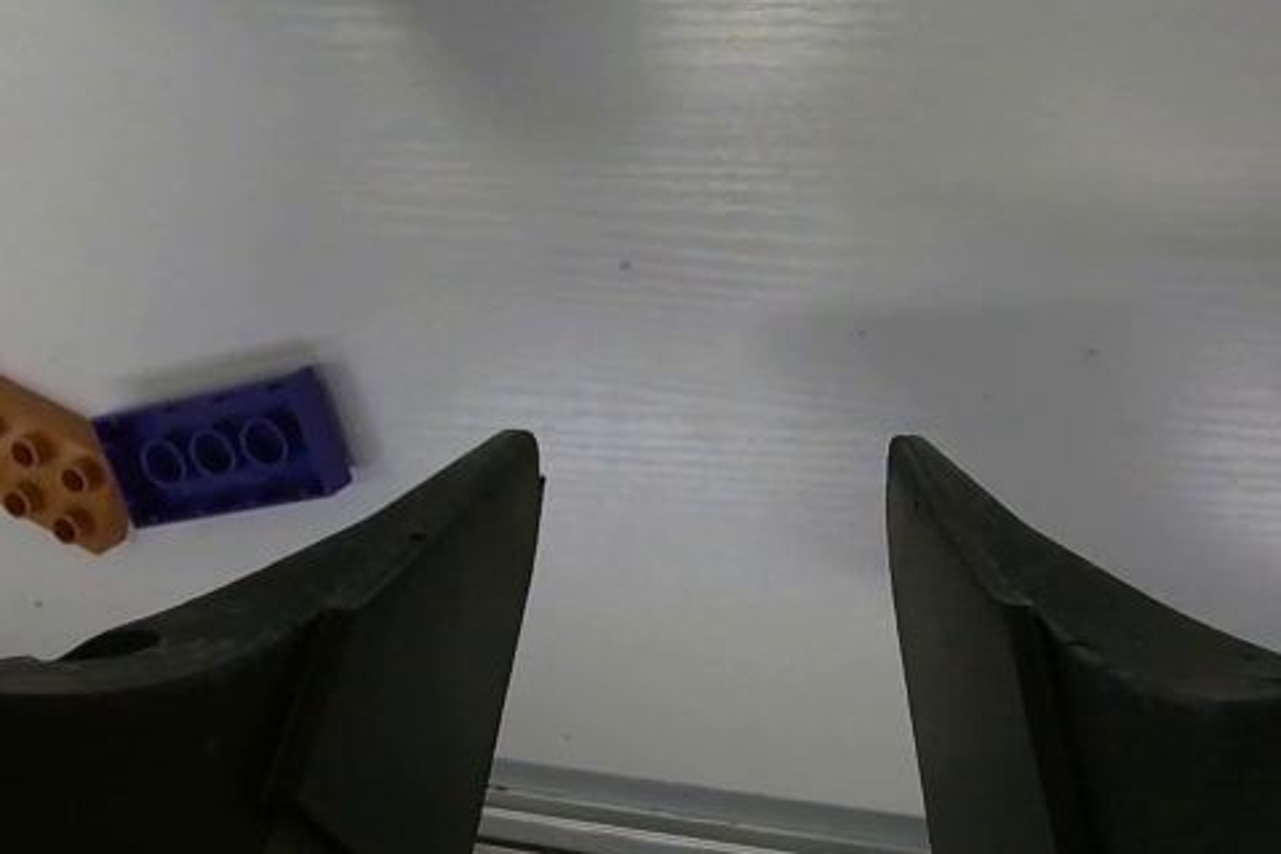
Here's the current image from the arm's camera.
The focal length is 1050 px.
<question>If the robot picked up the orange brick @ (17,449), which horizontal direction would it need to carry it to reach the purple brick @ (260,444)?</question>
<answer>Right</answer>
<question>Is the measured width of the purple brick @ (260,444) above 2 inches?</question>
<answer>No</answer>
